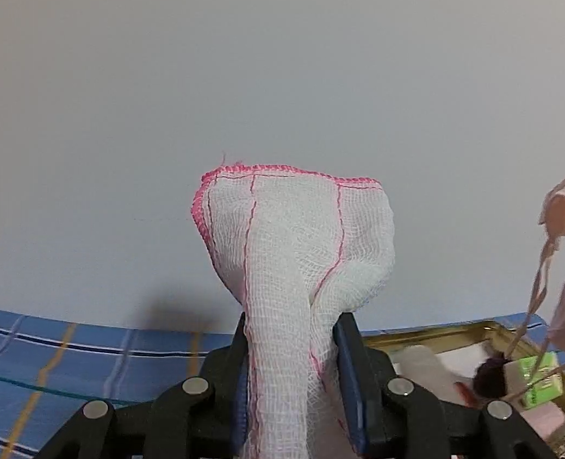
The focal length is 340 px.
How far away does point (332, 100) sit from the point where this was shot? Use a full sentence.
The distance from the camera to point (332, 100) is 0.293 meters.
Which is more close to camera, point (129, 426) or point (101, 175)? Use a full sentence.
In the comparison between point (129, 426) and point (101, 175), the closer to the camera is point (129, 426).
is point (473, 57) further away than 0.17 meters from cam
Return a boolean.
True
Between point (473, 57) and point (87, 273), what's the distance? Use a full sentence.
In the real scene, point (473, 57) and point (87, 273) are separated by 0.479 meters, point to point.
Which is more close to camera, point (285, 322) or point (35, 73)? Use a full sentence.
Of point (285, 322) and point (35, 73), the one in front from the camera's view is point (285, 322).
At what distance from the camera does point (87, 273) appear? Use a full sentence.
Point (87, 273) is at a depth of 0.299 meters.
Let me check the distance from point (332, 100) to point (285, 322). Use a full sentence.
Measured point to point, point (332, 100) and point (285, 322) are 0.249 meters apart.
